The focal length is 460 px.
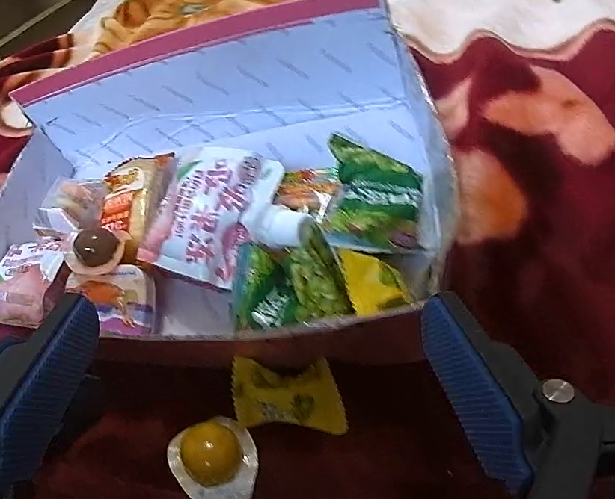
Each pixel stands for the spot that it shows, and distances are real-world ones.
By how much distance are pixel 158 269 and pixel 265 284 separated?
0.276 feet

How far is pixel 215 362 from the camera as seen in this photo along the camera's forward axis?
0.667 feet

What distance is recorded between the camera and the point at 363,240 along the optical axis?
7.43 inches

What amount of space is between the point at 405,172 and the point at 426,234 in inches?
1.28

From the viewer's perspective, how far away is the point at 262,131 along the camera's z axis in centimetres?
30.1

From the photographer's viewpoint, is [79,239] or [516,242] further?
[79,239]

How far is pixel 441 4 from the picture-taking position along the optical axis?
0.42 m

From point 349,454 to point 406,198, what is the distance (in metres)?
0.11

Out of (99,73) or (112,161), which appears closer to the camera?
(99,73)

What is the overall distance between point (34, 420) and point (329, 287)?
0.13 m

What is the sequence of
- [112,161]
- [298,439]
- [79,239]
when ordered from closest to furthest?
[298,439]
[79,239]
[112,161]

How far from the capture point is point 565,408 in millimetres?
72

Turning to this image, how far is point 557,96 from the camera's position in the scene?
0.22m

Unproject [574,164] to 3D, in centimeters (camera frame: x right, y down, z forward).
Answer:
(12.9, -3.5, 19.2)

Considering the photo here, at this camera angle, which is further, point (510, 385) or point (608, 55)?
point (608, 55)

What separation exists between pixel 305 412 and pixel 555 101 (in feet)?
0.67

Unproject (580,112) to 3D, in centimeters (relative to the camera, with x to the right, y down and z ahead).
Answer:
(14.7, -6.6, 20.6)

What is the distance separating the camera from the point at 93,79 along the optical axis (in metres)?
0.27

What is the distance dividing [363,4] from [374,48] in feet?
0.10

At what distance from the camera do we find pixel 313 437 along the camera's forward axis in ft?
0.59

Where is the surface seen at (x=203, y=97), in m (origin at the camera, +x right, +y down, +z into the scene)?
(-0.067, -0.098, 0.281)

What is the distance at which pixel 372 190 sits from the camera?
0.20 meters

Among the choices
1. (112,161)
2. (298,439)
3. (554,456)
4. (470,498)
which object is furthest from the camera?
(112,161)
